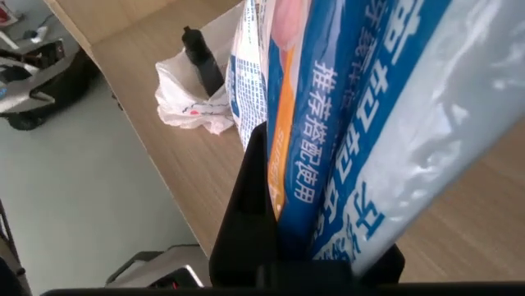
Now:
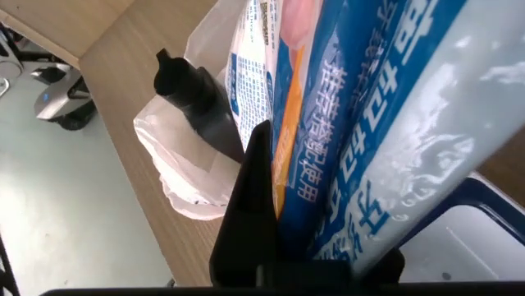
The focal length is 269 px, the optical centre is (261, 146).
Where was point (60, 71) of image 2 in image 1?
[26, 71]
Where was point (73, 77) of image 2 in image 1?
[39, 79]
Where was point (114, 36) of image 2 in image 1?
[127, 36]
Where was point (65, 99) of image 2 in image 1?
[24, 97]
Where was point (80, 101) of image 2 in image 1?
[40, 102]
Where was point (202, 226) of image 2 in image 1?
[181, 136]
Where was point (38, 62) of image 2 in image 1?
[6, 58]
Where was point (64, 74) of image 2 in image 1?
[29, 75]
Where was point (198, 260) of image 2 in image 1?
[177, 151]
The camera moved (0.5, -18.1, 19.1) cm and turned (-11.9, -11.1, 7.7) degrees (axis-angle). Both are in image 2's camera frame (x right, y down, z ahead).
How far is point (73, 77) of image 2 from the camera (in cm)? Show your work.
Match in image 1: (39, 79)
Lens distortion: small
Corrected for the turn = (39, 79) rotated by (11.9, 11.1, -7.7) degrees = (96, 55)
Shift in x = 96 − 73 = 23 px
Pixels from centre = 96 − 261 = -165 px
Depth = (focal length × move right − pixels from centre × move ahead) ÷ shift = (269 × 0.5 − (-165) × 19.1) ÷ 23 = (134.5 − (-3151.5)) ÷ 23 = 3286 ÷ 23 = 142.9 cm
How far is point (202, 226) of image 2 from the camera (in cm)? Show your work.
Match in image 1: (181, 136)
Lens distortion: small
Corrected for the turn = (181, 136) rotated by (11.9, 11.1, -7.7) degrees = (230, 88)
Shift in y = 88 − 226 = -138 px
Pixels from centre = 88 − 146 = -58 px
Depth = (focal length × move down − pixels from centre × move ahead) ÷ shift = (269 × (-18.1) − (-58) × 19.1) ÷ (-138) = (-4868.9 − (-1107.8)) ÷ (-138) = -3761.1 ÷ (-138) = 27.3 cm
